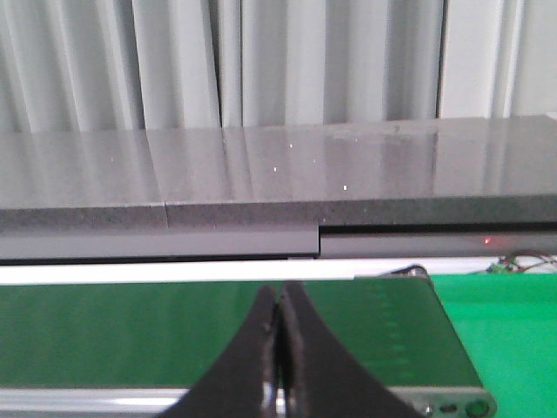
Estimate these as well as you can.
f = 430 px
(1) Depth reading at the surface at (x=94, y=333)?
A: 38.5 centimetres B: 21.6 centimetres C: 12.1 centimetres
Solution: A: 38.5 centimetres
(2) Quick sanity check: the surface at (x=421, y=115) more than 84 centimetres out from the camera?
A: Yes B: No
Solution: A: Yes
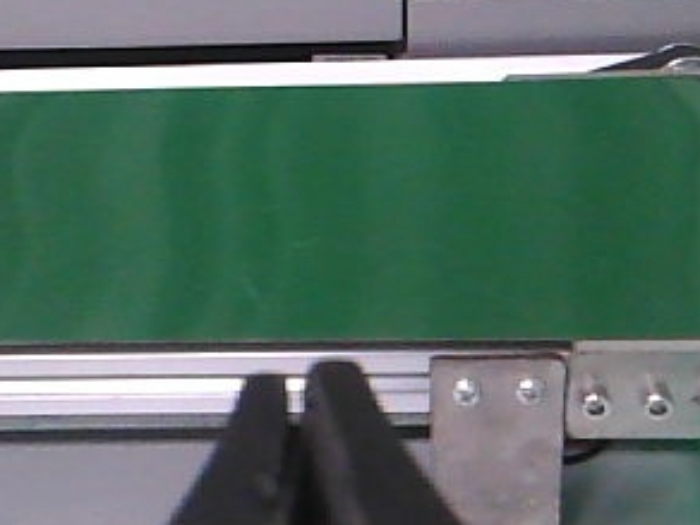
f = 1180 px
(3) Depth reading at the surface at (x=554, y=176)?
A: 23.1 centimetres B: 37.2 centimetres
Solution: B: 37.2 centimetres
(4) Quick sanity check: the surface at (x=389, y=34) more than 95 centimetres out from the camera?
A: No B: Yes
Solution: A: No
